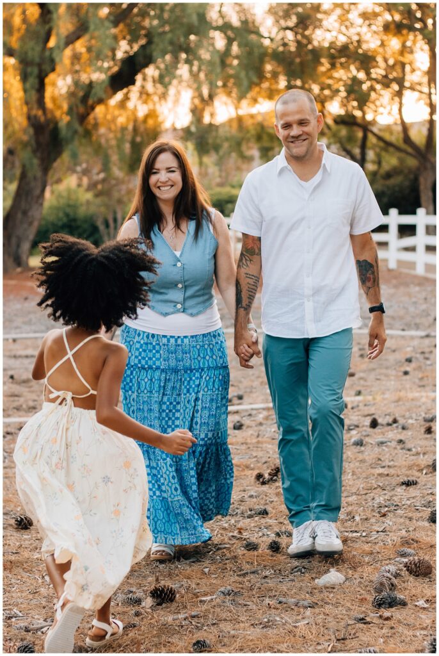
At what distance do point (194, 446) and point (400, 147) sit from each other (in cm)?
2895

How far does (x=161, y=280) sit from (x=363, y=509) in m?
1.68

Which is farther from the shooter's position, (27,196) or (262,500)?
(27,196)

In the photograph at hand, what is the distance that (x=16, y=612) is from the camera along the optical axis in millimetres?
3369

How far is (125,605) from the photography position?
341 cm

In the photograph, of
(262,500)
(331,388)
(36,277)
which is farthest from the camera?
(262,500)

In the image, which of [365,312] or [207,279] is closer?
[207,279]

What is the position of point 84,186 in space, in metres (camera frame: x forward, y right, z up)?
(32.56, -5.28, 5.51)

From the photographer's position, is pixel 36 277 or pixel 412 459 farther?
pixel 412 459

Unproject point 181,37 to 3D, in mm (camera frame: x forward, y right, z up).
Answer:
(18875, -861, 6564)

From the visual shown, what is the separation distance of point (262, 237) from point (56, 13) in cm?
1588

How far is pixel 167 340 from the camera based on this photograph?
13.4 feet

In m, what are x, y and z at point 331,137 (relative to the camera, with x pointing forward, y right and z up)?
(32.53, 4.35, 7.42)

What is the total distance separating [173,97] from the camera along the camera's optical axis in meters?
19.7

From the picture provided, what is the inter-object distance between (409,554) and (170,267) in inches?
69.4

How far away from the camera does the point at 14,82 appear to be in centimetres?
1916

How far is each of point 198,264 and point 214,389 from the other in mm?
625

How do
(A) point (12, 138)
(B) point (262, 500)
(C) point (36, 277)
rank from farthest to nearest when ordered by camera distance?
1. (A) point (12, 138)
2. (B) point (262, 500)
3. (C) point (36, 277)

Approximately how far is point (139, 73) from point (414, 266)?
28.2ft

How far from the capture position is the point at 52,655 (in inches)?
105

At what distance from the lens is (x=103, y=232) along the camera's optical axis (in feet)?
92.1

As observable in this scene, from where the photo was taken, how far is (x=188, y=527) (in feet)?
12.9

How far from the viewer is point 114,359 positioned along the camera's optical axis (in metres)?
2.96
